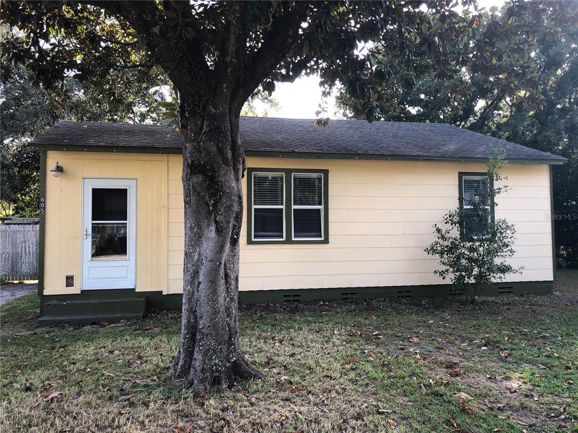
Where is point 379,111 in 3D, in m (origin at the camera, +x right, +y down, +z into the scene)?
(1.46, -1.70, 6.12)

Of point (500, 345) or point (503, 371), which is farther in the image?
point (500, 345)

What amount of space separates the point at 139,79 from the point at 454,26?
5298 millimetres

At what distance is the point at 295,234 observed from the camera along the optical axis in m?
8.02

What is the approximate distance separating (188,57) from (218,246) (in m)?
1.91

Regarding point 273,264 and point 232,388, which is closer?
point 232,388

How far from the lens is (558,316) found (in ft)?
22.1

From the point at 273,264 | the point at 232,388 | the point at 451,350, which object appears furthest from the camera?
the point at 273,264

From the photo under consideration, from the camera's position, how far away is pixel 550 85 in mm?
14695

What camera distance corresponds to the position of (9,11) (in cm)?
499

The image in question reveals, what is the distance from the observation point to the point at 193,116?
12.4ft

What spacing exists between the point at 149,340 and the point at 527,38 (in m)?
7.04

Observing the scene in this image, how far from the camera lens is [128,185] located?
7.28 m

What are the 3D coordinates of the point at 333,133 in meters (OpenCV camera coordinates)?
(1.10, -2.07, 9.37)

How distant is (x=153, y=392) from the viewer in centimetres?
359

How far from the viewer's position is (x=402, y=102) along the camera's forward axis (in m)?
17.4

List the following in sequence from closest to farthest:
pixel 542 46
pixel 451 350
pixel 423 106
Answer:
pixel 451 350, pixel 542 46, pixel 423 106

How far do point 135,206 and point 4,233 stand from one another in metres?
7.26

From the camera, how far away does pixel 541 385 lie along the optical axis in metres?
3.81

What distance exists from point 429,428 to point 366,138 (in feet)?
23.4

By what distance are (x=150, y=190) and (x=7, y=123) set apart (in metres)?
11.2

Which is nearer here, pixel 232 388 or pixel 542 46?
pixel 232 388

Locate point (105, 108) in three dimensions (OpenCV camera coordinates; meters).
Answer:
(-4.68, -2.75, 9.59)
